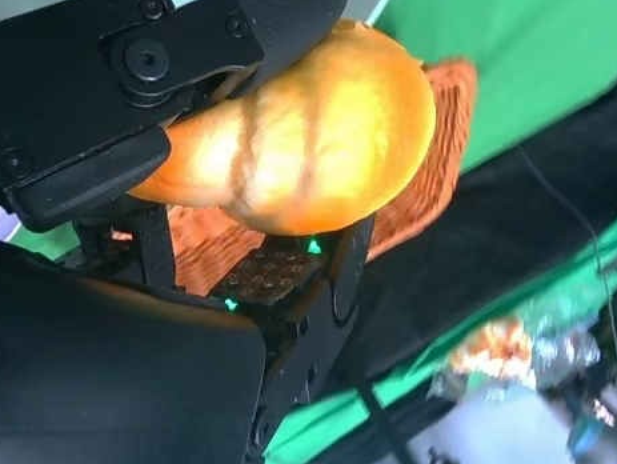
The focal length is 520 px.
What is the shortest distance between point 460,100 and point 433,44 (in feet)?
0.310

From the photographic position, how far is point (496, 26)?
422mm

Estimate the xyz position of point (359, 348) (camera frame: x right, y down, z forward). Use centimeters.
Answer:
(7.6, 17.8, 81.0)

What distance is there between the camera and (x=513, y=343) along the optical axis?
817mm

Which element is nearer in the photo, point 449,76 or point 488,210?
point 449,76

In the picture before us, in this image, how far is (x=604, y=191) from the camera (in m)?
0.867

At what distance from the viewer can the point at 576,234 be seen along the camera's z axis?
837 millimetres

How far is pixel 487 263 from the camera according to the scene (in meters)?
0.844

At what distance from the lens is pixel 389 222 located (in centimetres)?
44.3

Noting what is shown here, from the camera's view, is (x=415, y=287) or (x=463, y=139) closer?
(x=463, y=139)

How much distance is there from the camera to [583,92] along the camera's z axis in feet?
1.842

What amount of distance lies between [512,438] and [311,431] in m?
0.989

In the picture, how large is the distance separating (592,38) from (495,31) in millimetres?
127

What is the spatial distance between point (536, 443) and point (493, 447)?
0.403 feet

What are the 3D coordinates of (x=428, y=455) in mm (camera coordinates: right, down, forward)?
(302, 565, 1358)

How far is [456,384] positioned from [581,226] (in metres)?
0.331

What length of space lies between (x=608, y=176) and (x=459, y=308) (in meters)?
0.343

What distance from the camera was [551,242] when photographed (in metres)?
0.840

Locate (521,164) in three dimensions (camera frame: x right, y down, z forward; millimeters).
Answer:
(357, -114, 889)

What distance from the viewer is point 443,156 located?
391mm
